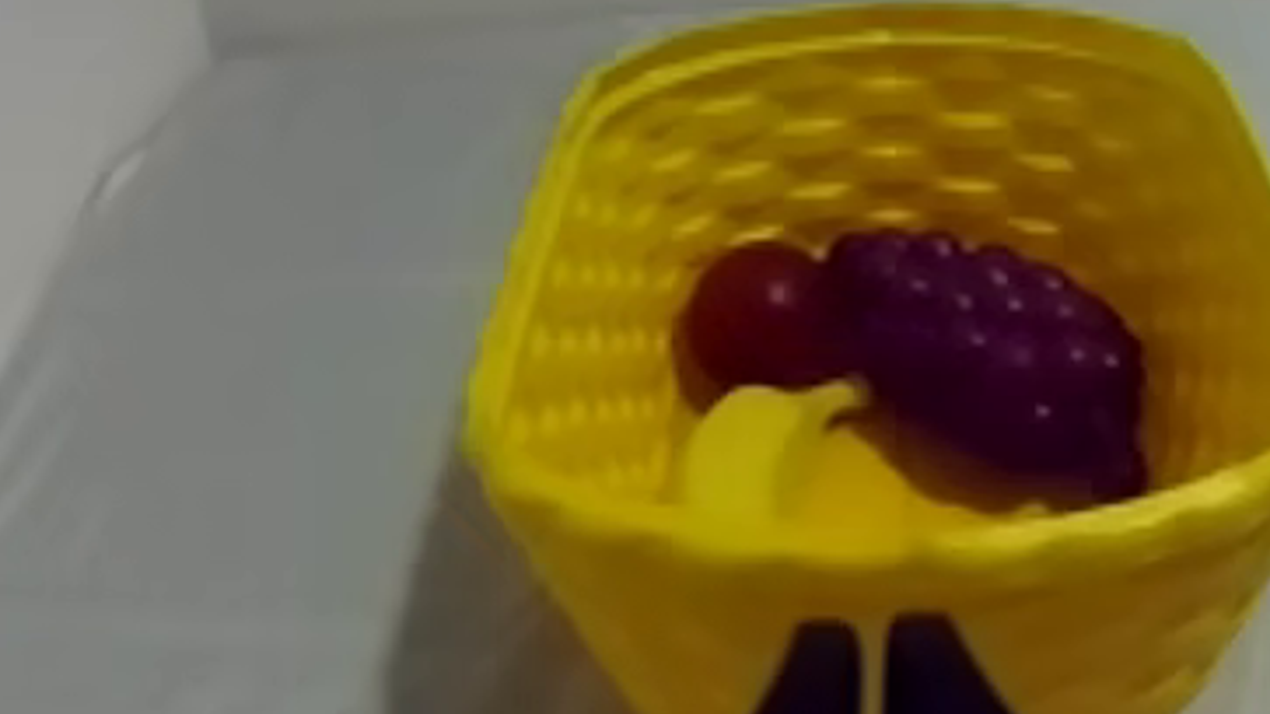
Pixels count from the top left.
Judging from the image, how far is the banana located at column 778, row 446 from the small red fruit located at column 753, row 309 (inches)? 2.0
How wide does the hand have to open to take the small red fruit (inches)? 1.7
